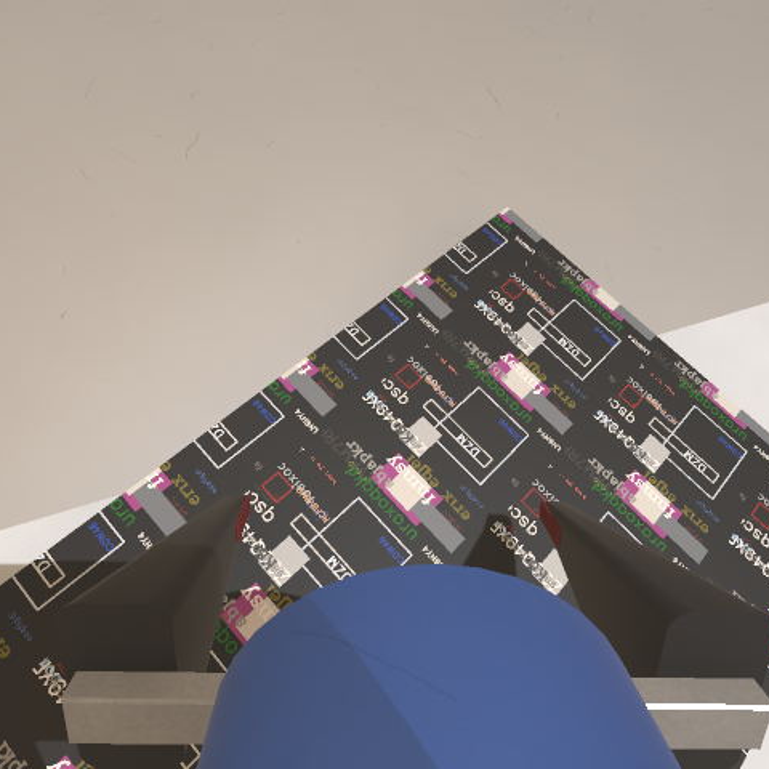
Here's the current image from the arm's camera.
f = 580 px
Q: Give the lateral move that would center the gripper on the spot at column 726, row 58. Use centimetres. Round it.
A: 19 centimetres to the right, roughly.
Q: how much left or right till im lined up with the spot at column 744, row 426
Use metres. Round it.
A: Maybe 0.12 metres to the right.
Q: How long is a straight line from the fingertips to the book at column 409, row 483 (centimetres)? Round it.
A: 2 centimetres away.
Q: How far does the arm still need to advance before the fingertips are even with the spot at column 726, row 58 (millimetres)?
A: Close to 219 millimetres.
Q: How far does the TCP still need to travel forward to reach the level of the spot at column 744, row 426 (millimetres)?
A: Looks like 49 millimetres.
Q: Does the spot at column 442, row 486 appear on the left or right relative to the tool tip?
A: Right, no doubt.
